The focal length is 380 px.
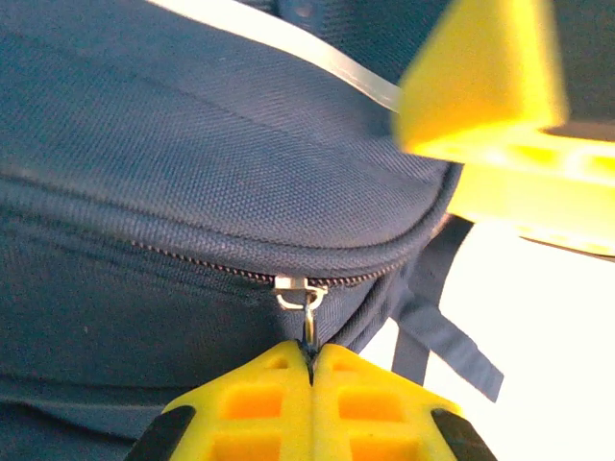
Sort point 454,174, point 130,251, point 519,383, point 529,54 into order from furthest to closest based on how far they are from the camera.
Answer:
point 519,383 > point 454,174 > point 130,251 > point 529,54

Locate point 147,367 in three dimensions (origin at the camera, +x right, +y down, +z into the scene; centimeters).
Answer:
(-4.3, 3.7, 9.9)

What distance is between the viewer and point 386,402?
70 millimetres

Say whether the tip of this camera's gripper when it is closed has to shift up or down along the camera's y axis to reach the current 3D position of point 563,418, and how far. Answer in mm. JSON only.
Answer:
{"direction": "down", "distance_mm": 103}

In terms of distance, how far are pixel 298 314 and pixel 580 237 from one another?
0.09m

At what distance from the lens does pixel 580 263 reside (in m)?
0.31

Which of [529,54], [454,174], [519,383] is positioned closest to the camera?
[529,54]

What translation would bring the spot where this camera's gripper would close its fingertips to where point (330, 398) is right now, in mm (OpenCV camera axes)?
(3, -5, -27)

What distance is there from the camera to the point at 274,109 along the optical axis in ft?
0.27

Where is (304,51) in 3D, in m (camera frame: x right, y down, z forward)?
(-0.001, -0.042, 0.087)

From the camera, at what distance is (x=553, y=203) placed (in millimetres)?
115

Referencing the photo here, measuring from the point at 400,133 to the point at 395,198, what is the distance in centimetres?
1.5

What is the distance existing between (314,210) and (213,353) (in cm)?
5.1

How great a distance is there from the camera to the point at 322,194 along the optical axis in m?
0.08

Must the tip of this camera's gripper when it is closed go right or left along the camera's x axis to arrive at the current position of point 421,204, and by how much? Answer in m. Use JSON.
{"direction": "right", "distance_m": 0.027}

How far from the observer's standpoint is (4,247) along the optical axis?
0.241 ft

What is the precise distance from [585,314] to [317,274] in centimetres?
31.5

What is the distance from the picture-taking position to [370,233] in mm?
84

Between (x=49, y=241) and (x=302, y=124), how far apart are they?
2.26 inches

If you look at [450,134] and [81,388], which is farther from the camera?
[81,388]

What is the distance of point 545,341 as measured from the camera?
0.906ft

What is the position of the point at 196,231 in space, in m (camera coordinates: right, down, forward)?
(-0.021, 0.000, 0.070)

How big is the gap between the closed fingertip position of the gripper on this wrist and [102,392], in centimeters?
5.8

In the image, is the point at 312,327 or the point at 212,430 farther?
the point at 312,327

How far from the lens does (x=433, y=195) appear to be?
9.5cm

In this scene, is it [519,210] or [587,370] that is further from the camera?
[587,370]
